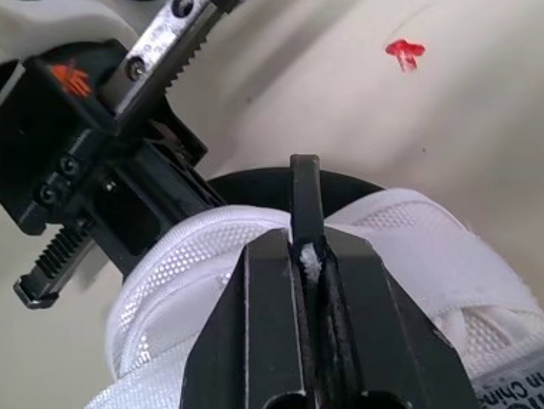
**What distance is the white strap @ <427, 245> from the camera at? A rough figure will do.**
12 cm

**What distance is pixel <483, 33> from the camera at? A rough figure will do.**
18 cm

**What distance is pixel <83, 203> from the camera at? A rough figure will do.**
14 cm

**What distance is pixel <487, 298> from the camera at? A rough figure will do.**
11 cm

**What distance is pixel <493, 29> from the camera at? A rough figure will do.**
18 cm

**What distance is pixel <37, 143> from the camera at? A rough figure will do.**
13 cm

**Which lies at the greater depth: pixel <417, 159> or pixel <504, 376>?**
pixel <417, 159>

